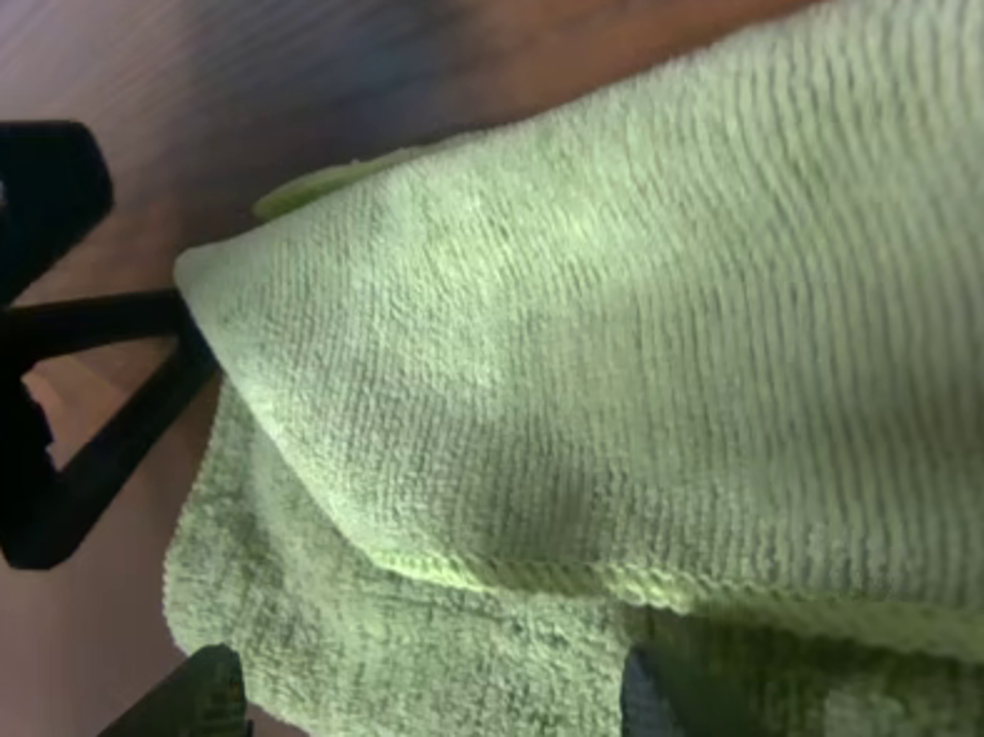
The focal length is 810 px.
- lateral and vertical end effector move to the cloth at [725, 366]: 4 cm right, 4 cm up
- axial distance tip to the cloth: 2 cm
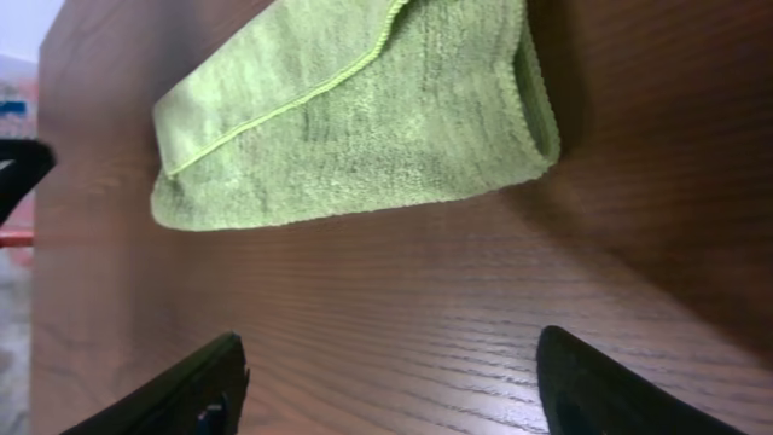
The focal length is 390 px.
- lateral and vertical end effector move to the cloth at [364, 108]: 1 cm left, 4 cm up
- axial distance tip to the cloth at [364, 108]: 11 cm
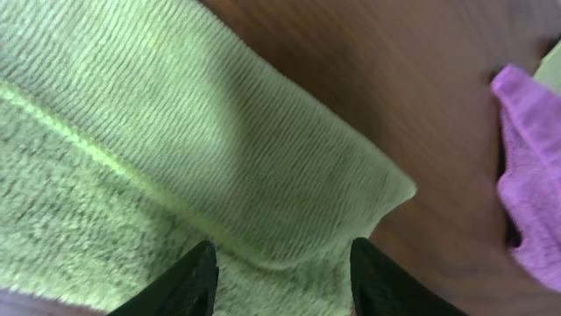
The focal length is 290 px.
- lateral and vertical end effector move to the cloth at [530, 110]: 22 cm right, 1 cm up
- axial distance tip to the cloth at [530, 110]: 17 cm
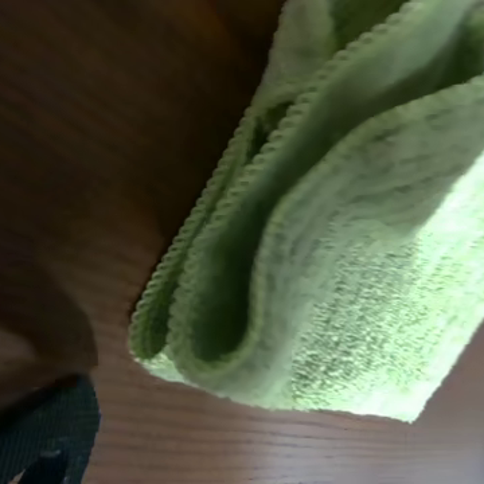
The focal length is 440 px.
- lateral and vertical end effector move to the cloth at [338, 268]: 1 cm right, 2 cm up
